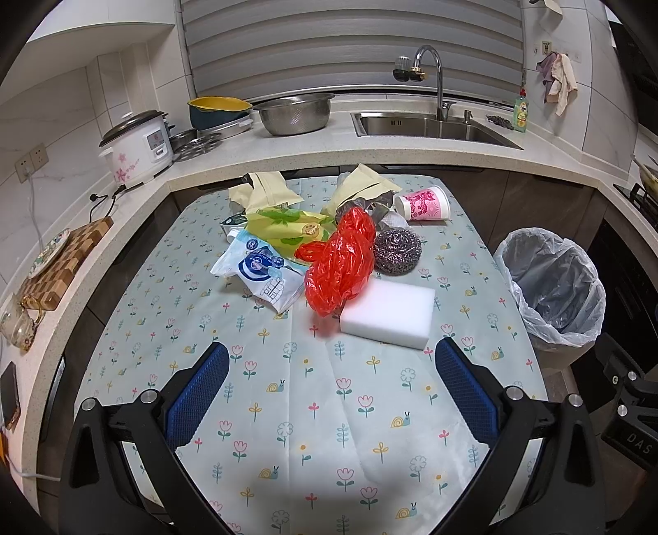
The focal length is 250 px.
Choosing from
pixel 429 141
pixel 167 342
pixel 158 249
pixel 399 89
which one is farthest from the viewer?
pixel 399 89

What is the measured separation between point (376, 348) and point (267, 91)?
3.816 ft

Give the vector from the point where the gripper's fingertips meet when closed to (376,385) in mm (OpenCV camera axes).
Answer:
(48, 88, 108)

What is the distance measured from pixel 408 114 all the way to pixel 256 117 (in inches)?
26.93

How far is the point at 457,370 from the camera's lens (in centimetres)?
8.6

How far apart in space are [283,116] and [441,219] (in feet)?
1.822

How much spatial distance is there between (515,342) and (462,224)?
9.54 inches

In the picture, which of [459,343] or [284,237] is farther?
[284,237]

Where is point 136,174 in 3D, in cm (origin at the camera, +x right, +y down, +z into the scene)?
(-61.6, -29.4, 59.0)

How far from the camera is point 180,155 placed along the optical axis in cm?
75.2

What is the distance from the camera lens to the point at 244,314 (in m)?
0.326

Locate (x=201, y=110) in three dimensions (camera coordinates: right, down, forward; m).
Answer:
(-0.489, -0.592, 0.735)

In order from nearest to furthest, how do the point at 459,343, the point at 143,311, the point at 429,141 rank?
the point at 459,343, the point at 143,311, the point at 429,141

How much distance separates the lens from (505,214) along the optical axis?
67.1 cm

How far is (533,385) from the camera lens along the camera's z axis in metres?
0.196

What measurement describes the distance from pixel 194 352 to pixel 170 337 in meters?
0.057

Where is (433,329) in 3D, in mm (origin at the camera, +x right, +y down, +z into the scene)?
(123, 73, 277)

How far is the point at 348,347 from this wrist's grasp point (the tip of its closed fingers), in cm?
15.7

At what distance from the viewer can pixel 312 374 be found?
25.6 centimetres

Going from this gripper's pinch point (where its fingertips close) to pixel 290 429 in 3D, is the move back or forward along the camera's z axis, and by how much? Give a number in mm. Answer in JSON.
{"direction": "forward", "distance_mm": 82}

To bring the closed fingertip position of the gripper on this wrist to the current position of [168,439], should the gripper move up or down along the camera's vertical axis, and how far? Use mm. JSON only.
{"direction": "down", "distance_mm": 19}

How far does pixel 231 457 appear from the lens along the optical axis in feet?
0.621

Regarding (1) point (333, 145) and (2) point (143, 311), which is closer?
(2) point (143, 311)

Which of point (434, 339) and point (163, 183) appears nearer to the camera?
point (434, 339)

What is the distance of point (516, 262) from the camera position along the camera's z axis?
42.9 centimetres

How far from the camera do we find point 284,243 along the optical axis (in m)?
0.348

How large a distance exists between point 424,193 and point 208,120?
85.1cm
